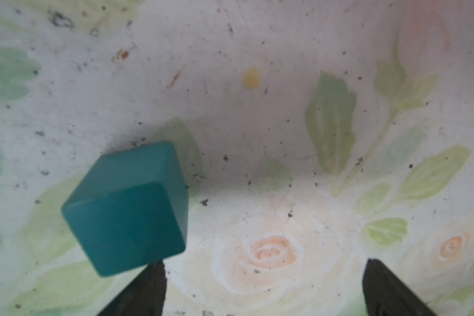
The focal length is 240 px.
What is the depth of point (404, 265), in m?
0.181
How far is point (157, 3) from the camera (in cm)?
8.4
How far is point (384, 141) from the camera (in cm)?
13.3
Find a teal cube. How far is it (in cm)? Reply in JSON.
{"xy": [124, 209], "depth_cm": 7.6}
